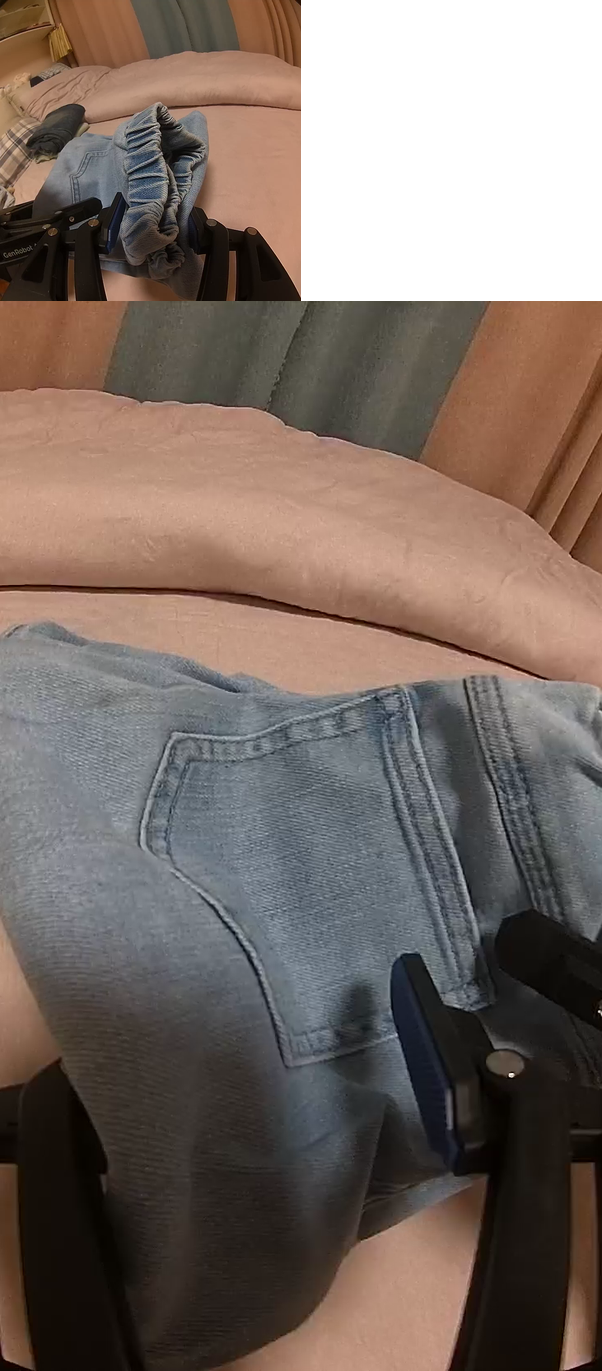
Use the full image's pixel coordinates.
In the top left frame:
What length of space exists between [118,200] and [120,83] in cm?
69.7

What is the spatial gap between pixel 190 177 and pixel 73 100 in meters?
0.836

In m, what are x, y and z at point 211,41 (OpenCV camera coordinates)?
(0.443, -0.810, 0.788)

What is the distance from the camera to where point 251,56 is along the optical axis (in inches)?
23.52

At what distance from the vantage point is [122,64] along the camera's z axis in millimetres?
1126

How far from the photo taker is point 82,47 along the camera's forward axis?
1.038 m

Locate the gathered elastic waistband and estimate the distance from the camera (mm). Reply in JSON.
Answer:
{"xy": [150, 176], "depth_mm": 86}

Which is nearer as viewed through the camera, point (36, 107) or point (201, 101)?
point (201, 101)

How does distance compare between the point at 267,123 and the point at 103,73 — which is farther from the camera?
the point at 103,73

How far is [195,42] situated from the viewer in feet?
2.733

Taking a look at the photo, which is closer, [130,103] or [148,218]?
[148,218]

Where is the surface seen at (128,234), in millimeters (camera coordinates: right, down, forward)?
(-13, 48, 73)

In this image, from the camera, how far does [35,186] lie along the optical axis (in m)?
0.327

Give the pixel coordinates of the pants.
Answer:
[87, 166]

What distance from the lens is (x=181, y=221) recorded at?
8.7 cm

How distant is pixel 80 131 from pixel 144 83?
29.8cm

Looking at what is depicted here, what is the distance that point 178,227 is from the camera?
3.37 inches

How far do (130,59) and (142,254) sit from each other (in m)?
1.331

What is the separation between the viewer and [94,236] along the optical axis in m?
0.064
